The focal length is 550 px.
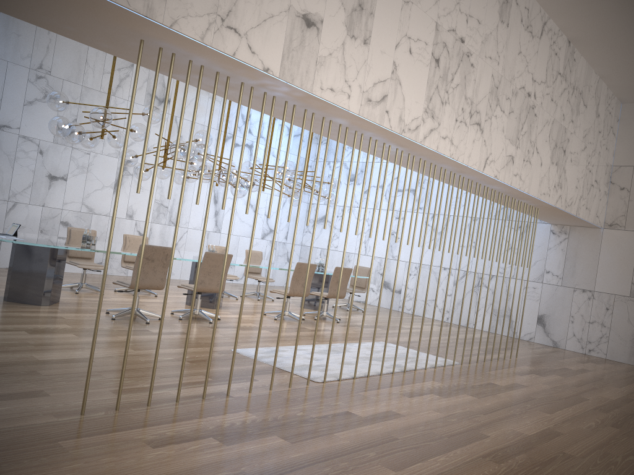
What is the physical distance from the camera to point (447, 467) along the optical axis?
359 centimetres

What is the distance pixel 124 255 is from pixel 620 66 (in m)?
8.97

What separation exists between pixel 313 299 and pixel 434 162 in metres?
5.36

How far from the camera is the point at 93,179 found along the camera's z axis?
37.1 feet

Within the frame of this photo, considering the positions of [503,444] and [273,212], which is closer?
[503,444]

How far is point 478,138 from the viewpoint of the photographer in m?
6.54

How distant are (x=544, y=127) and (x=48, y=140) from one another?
29.1 ft

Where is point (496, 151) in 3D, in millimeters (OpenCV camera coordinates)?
(2277, -1086, 6951)

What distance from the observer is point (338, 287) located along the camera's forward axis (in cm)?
532

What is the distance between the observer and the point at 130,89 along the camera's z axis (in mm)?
11705

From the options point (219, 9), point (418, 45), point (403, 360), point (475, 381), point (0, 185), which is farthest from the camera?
point (0, 185)

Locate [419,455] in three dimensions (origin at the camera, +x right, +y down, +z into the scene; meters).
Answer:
(0.70, 1.48, 3.73)

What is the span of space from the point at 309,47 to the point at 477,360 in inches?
209

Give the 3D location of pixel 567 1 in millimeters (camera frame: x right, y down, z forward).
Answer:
(3309, -3121, 7254)

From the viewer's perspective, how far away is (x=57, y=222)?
35.7 feet

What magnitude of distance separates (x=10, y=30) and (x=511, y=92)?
8709 mm

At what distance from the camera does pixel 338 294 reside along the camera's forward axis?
5320 millimetres

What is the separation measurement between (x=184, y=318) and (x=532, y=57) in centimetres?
601

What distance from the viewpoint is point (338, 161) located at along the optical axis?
1555 cm

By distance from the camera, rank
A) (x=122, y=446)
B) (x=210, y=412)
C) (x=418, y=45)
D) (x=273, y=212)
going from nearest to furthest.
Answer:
(x=122, y=446) < (x=210, y=412) < (x=418, y=45) < (x=273, y=212)

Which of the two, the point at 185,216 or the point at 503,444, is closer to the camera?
the point at 503,444

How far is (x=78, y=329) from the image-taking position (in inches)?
236

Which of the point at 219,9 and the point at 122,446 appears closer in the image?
the point at 122,446
